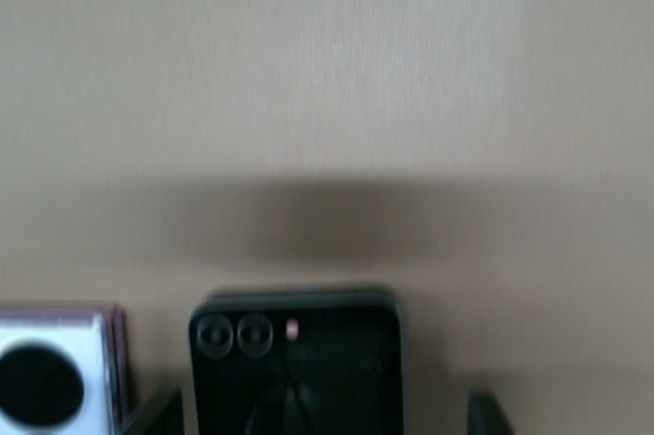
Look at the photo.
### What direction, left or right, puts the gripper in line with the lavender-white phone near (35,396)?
left

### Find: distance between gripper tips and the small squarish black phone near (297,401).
1.2 cm

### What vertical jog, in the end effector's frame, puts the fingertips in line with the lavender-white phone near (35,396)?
up by 0.3 cm

